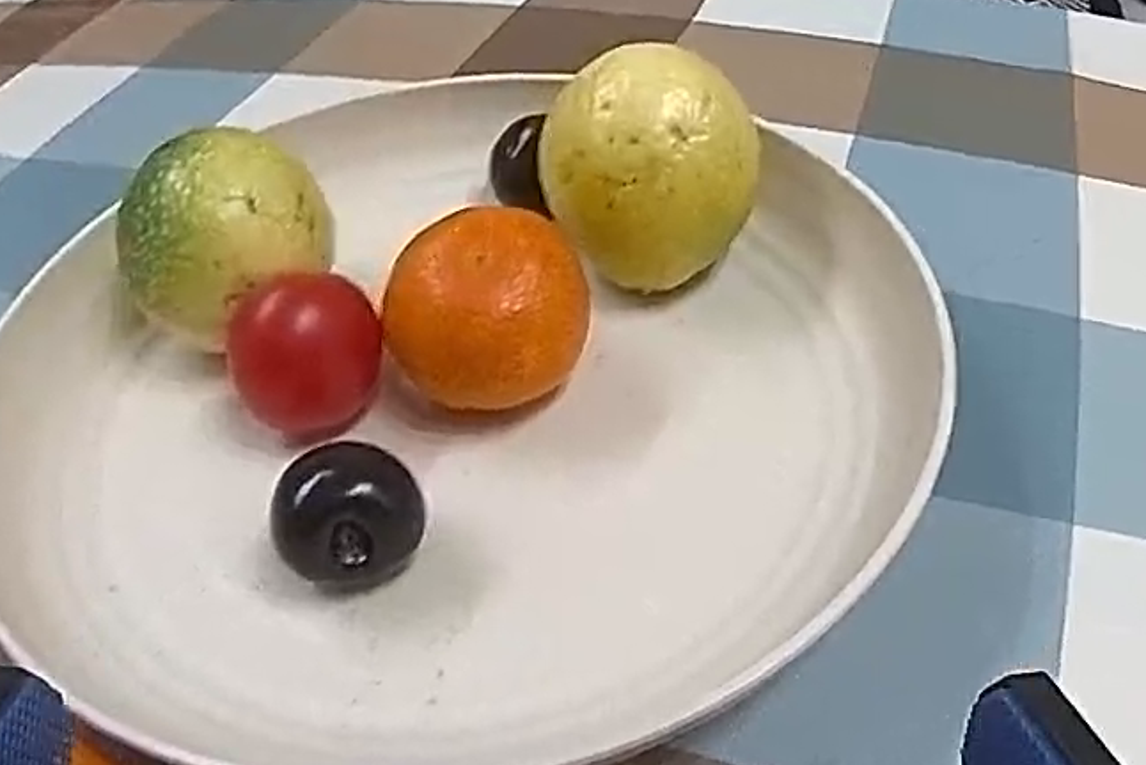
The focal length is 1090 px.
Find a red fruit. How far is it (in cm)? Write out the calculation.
Location: (304, 338)
Edges: (227, 357), (382, 357)
Size in the image = 382 - 227 = 155 px
True size ~ 3.1 cm
Depth = focal length * true size / size in the image = 1090 * 3.1 / 155 = 21.8 cm
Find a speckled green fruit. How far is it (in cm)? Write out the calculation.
Location: (224, 210)
Edges: (128, 294), (302, 164)
Size in the image = sqrt((302 - 128)**2 + (294 - 164)**2) = 217 px
True size ~ 4.8 cm
Depth = focal length * true size / size in the image = 1090 * 4.8 / 217 = 24.1 cm
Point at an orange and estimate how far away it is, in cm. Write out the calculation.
Location: (490, 306)
Edges: (380, 308), (589, 308)
Size in the image = 589 - 380 = 209 px
True size ~ 4.1 cm
Depth = focal length * true size / size in the image = 1090 * 4.1 / 209 = 21.4 cm
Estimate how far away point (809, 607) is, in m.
0.17
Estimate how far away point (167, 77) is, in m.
0.39
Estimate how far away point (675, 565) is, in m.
0.20
